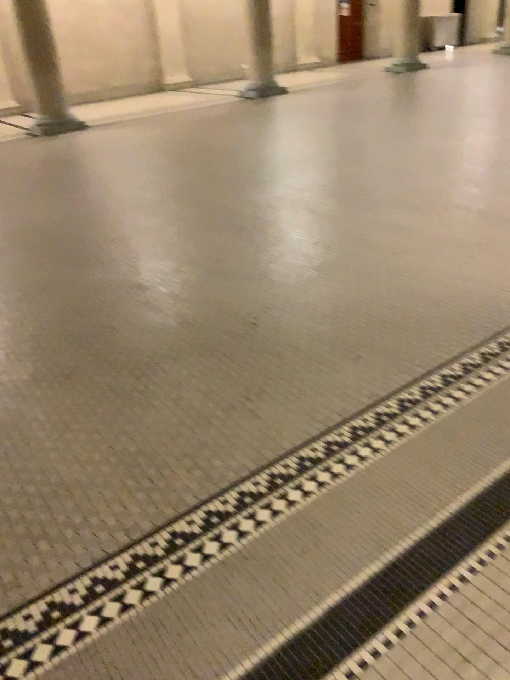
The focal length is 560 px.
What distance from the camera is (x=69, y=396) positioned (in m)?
2.38

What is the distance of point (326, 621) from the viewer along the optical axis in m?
1.40

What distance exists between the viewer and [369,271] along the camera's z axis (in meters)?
3.28

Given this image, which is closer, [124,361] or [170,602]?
[170,602]

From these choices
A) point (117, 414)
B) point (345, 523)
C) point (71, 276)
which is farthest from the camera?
point (71, 276)

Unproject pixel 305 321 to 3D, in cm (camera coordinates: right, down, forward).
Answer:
(25, -6, 278)

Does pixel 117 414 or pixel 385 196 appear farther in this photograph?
pixel 385 196

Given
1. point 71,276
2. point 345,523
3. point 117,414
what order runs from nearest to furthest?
1. point 345,523
2. point 117,414
3. point 71,276

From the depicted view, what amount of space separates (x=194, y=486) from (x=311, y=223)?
2679mm

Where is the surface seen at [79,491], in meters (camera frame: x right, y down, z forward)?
(-0.58, 0.53, 1.87)

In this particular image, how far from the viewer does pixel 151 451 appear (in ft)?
6.63

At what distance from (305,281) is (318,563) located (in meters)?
1.90

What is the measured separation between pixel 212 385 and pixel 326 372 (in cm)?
48

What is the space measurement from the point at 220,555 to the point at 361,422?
74 centimetres

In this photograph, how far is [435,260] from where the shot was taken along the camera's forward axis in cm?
334

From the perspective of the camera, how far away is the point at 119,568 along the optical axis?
1.58 m

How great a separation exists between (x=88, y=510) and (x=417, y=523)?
1.01 m

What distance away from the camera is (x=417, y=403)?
7.02ft

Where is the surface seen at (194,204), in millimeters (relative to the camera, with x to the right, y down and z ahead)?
(-497, -1061, 4676)

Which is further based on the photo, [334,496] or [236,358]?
[236,358]

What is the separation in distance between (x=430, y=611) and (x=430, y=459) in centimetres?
56

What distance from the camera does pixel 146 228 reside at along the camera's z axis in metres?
4.26

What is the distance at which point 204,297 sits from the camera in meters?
3.12
